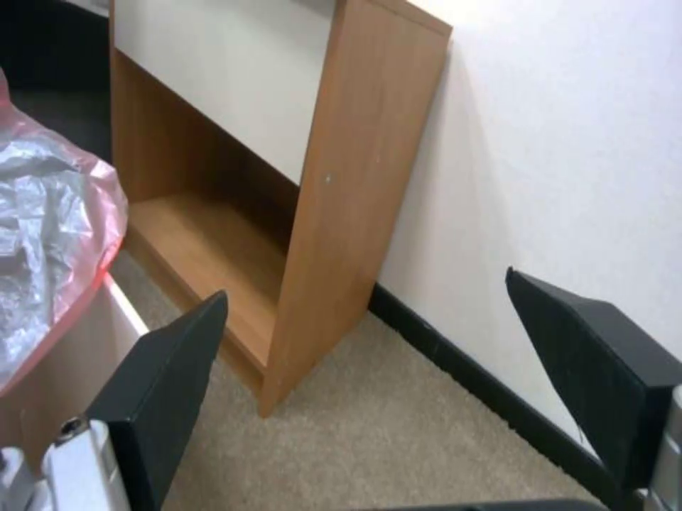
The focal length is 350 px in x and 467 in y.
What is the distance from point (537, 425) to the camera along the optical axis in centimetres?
60.0

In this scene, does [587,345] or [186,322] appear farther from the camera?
[186,322]

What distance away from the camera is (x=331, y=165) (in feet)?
1.269

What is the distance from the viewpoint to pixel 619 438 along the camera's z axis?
0.073 m

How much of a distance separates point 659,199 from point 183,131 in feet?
2.523

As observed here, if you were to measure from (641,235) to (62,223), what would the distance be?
2.124ft

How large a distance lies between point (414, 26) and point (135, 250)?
54.0 centimetres

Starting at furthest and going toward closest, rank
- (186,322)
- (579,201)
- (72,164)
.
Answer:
1. (579,201)
2. (72,164)
3. (186,322)

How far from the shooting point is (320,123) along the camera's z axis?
346 mm

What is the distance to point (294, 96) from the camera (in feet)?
1.152

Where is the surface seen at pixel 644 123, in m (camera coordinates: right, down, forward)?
(0.402, -0.133, 0.451)

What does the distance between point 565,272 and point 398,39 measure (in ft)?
1.238

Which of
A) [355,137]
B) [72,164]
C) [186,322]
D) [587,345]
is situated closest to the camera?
[587,345]

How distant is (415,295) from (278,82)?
43.5 cm

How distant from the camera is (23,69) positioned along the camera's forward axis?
537 mm

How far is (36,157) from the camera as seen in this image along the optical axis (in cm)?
24.2

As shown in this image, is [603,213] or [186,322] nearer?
[186,322]

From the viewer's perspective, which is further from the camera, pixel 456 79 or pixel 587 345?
pixel 456 79

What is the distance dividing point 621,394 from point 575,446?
646 mm

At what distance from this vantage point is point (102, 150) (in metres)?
0.682

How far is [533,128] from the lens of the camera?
0.517 metres

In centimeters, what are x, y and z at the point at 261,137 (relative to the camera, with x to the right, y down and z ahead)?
(-8.9, -10.1, 38.6)

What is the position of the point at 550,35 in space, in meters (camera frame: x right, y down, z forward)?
(0.297, -0.236, 0.484)
